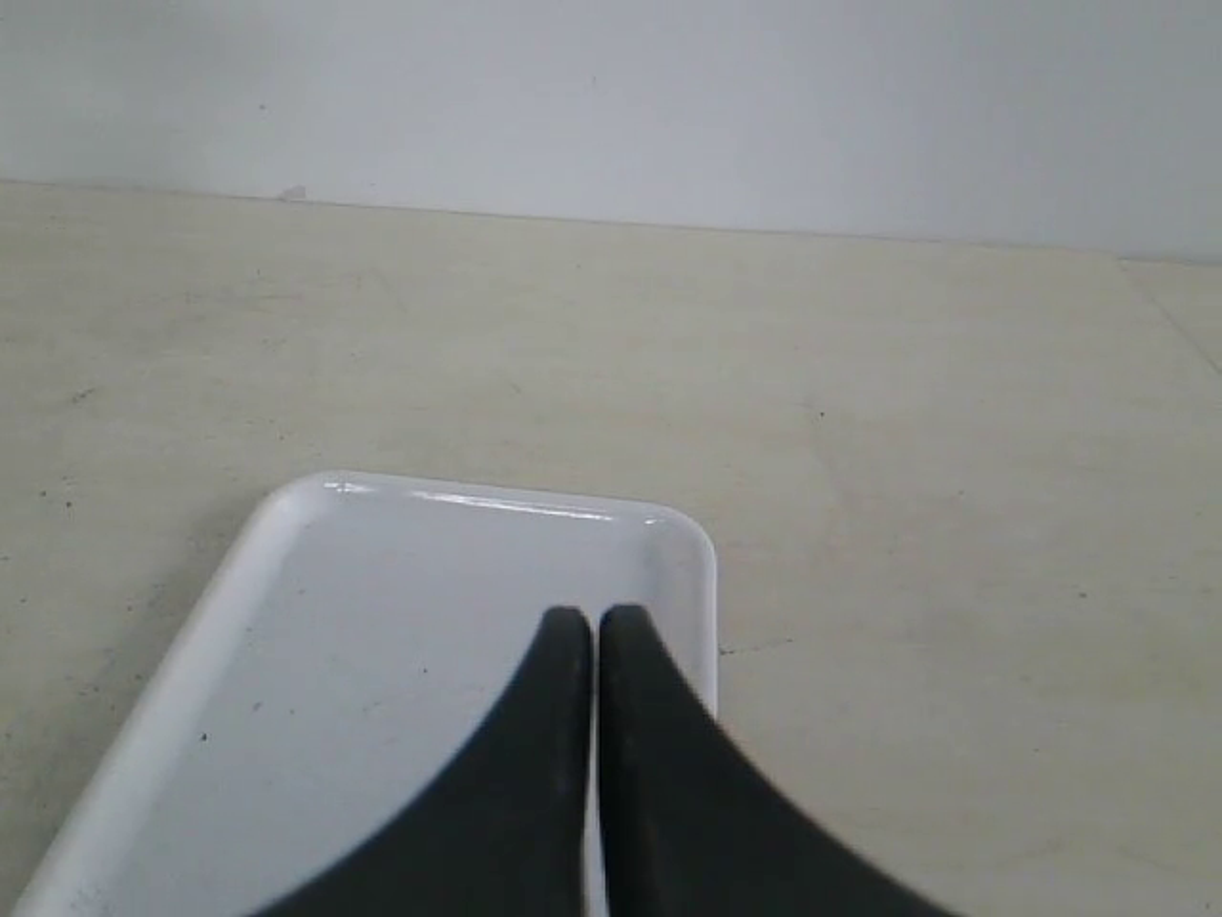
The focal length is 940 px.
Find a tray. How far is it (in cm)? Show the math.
Pixel: (367, 616)
Endpoints: (93, 776), (682, 516)
Size in the image = sqrt((682 - 93)^2 + (776 - 516)^2) = 644 px
Real size: about 23.4 cm
Distance from the camera = focal length * real size / size in the image = 940 * 23.4 / 644 = 34.2 cm
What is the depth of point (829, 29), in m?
0.579
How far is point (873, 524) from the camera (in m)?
0.425
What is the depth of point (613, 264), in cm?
62.1
